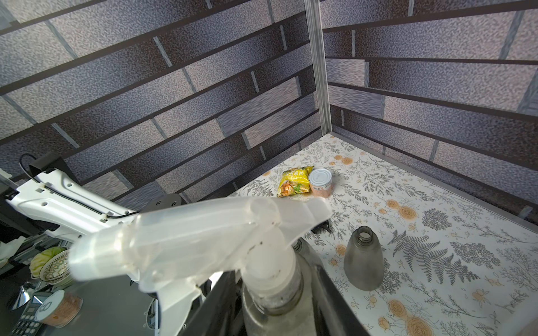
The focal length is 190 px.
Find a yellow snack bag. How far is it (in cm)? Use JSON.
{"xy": [294, 183], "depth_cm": 64.5}
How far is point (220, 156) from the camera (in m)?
0.737
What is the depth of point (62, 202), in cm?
28.3
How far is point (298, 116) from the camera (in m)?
0.834
